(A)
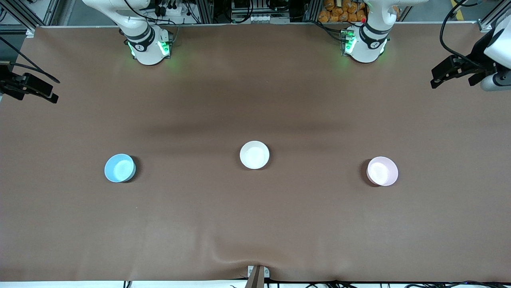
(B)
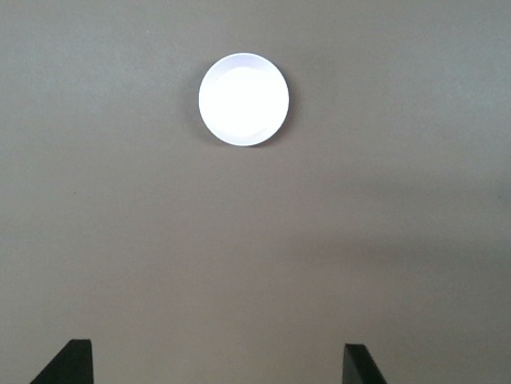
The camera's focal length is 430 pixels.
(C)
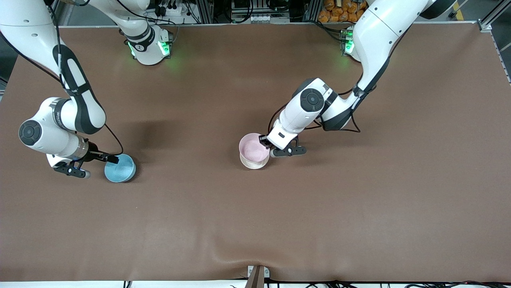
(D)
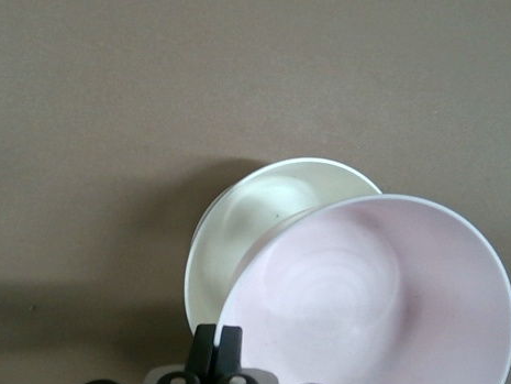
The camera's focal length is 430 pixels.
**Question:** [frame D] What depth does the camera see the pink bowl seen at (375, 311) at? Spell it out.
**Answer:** nineteen centimetres

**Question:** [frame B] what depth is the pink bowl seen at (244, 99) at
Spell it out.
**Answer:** sixty-one centimetres

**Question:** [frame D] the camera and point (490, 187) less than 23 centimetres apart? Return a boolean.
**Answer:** false

